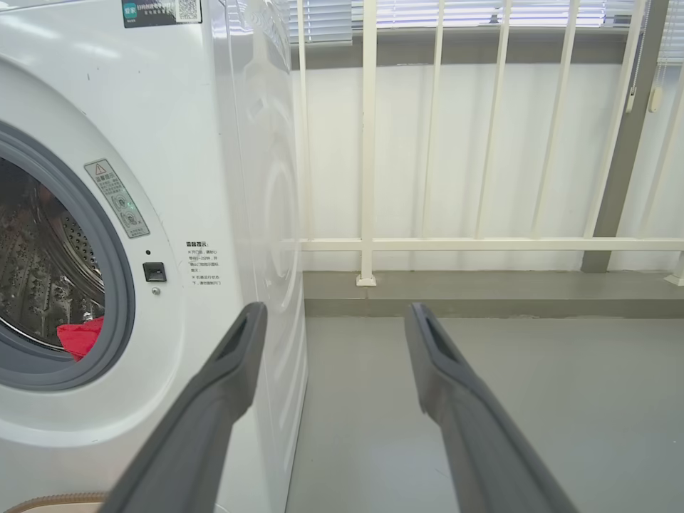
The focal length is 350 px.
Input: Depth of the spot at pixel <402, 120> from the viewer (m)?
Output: 1.287
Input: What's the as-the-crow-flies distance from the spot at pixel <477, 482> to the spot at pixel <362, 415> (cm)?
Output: 79.2
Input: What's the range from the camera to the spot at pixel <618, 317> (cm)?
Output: 121.0
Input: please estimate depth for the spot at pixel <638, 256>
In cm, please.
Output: 137.8
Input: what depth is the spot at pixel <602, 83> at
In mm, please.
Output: 1238
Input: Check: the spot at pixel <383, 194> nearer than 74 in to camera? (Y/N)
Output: Y
